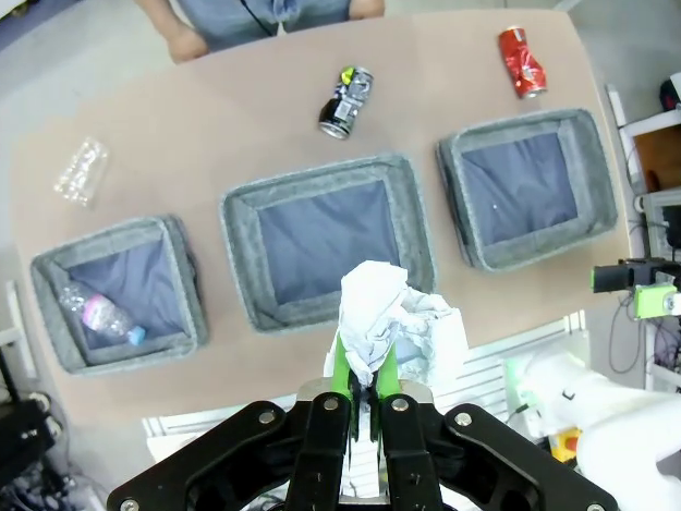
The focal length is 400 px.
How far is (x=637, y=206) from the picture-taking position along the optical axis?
1.528 metres

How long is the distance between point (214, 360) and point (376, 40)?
24.04 inches

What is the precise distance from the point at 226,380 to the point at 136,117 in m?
0.485

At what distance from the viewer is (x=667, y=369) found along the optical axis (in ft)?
4.736

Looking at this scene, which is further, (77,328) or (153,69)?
(153,69)

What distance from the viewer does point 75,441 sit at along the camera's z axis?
150.2 centimetres

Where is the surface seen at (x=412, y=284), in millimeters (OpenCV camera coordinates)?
(115, 47, 625)

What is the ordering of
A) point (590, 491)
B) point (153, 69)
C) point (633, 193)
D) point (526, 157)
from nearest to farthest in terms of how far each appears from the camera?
point (590, 491)
point (526, 157)
point (153, 69)
point (633, 193)

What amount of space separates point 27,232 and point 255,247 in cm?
48.0

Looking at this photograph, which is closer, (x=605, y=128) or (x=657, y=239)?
(x=605, y=128)

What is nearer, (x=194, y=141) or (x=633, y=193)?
(x=194, y=141)

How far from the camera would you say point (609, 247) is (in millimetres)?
650

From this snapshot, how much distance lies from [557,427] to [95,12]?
2.340m

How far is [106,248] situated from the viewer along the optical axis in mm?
602

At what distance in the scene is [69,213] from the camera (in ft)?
1.988

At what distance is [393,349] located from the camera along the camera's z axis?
13.6 centimetres

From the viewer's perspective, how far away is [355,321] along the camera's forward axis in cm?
13.5

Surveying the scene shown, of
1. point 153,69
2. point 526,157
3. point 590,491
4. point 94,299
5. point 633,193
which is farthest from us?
point 633,193

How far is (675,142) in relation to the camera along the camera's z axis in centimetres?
143.0

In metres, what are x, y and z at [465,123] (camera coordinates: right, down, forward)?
(0.212, -0.224, 0.624)

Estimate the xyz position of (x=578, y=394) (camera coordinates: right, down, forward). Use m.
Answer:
(0.447, 0.262, 0.620)

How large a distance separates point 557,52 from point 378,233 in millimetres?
510

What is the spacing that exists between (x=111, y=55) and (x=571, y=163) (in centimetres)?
178.7
